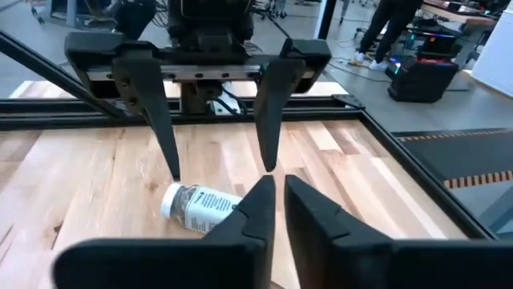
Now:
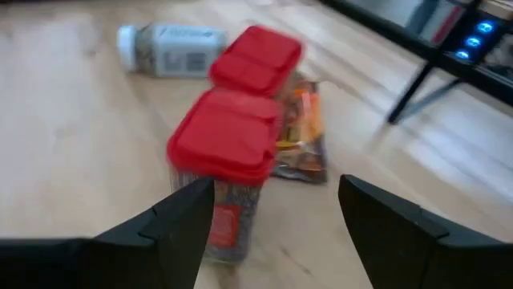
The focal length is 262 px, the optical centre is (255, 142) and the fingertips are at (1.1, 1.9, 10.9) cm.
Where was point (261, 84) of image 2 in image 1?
out of view
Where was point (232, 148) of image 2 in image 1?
out of view
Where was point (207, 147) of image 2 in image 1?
out of view
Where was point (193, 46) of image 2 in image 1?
[212, 219]
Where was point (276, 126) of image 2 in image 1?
out of view
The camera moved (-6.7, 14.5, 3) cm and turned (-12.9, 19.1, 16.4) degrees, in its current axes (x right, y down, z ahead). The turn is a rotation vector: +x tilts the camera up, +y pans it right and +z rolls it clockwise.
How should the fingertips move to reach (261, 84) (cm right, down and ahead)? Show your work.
Match in image 1: out of view, so can't triangulate
Estimated depth ≈ 16.2 cm
Right of the camera = (x − centre x) × depth ÷ focal length = (261 − 255) × 16.2 ÷ 262 = 0.4 cm
Down from the camera = (y − centre y) × depth ÷ focal length = (84 − 142) × 16.2 ÷ 262 = -3.6 cm
From the fingertips = (right, down, depth) − fingertips = (0.4, -3.6, 16.2) − (1.1, 1.9, 10.9) = (-0.7, -5.5, 5.3) cm
Between the fingers? no
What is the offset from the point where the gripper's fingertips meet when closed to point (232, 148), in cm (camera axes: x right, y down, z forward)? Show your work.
Match in image 1: out of view, so can't triangulate
Estimated depth ≈ 12.0 cm
Right of the camera = (x − centre x) × depth ÷ focal length = (232 − 255) × 12.0 ÷ 262 = -1.1 cm
Down from the camera = (y − centre y) × depth ÷ focal length = (148 − 142) × 12.0 ÷ 262 = 0.3 cm
From the fingertips = (right, down, depth) − fingertips = (-1.1, 0.3, 12.0) − (1.1, 1.9, 10.9) = (-2.2, -1.6, 1.1) cm
Between the fingers? no
